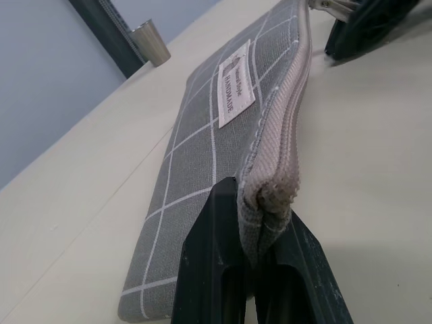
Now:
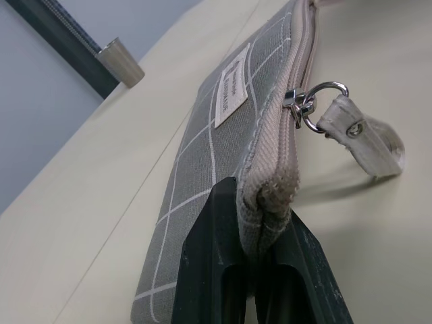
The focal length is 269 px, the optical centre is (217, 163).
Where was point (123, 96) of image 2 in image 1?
[149, 73]
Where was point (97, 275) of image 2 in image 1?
[122, 196]
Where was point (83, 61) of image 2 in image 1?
[113, 40]
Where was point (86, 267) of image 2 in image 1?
[113, 192]
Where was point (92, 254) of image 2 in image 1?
[118, 184]
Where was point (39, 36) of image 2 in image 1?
[76, 12]
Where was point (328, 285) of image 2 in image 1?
on the gripper
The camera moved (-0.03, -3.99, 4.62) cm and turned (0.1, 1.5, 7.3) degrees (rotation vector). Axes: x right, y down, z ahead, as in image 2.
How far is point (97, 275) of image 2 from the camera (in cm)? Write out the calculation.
Same point in image 1: (122, 196)
Lens distortion: small
Without the rotation = (122, 196) rotated by (-0.1, -1.5, -7.3) degrees = (119, 209)
Disparity in y = 209 - 275 = -66 px
Pixels from centre = 209 - 163 = 46 px
Depth = (focal length × move down - pixels from centre × move ahead) / disparity = (269 × (-3.99) - 46 × 4.62) / (-66) = (-1073.31 - 212.52) / (-66) = -1285.83 / (-66) = 19.5 cm
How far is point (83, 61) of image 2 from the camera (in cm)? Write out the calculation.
Same point in image 1: (113, 40)
Lens distortion: small
Without the rotation = (113, 40) rotated by (-0.1, -1.5, -7.3) degrees = (90, 54)
Disparity in x = 90 - 83 = 7 px, too small to triangulate
Depth by eye ≈ 83.1 cm
